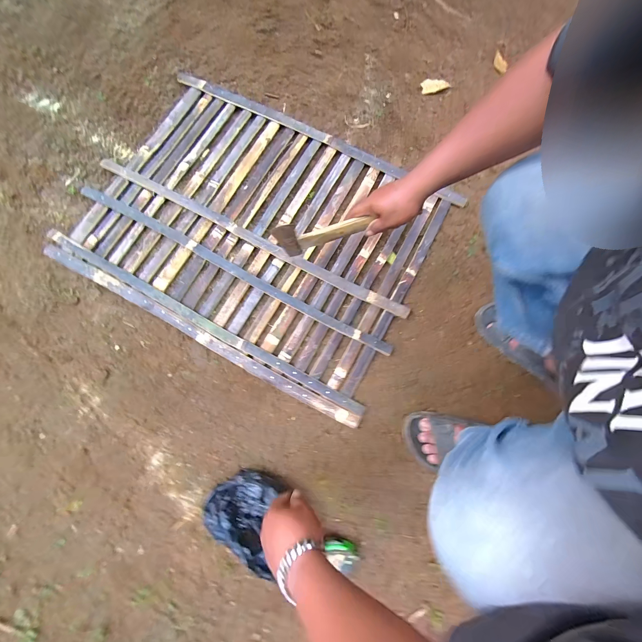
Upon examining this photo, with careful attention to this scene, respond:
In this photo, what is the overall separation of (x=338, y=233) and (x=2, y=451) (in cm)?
88.6

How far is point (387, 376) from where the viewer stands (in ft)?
2.12

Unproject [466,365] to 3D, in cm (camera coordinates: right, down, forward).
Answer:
(34.9, 10.8, 65.7)

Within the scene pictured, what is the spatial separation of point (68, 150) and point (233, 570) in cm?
118.5

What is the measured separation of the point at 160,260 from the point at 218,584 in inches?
29.16

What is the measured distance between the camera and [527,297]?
0.42m

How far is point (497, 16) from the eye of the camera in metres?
0.87

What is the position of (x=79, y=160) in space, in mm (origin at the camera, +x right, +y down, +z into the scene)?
(-701, -467, 795)

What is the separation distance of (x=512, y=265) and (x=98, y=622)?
1.00 meters

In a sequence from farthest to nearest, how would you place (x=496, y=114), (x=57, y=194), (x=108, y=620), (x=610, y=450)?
(x=57, y=194), (x=108, y=620), (x=496, y=114), (x=610, y=450)

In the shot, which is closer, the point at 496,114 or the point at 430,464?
the point at 496,114

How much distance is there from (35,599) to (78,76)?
1410mm

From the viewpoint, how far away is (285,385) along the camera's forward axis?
62.3 centimetres

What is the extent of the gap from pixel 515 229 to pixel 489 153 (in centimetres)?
10.8

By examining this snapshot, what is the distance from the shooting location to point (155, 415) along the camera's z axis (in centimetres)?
63.5

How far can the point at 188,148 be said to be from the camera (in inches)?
31.05

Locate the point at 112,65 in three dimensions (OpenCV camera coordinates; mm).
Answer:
(-659, -808, 867)

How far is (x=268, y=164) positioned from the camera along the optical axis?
76.3 centimetres

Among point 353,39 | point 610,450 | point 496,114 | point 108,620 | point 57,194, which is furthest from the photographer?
point 353,39

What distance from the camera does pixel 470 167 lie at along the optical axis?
38.2 centimetres

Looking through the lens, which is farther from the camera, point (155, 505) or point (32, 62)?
point (32, 62)

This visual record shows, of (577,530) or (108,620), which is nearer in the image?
(577,530)

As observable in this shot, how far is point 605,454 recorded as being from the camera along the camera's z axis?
191mm
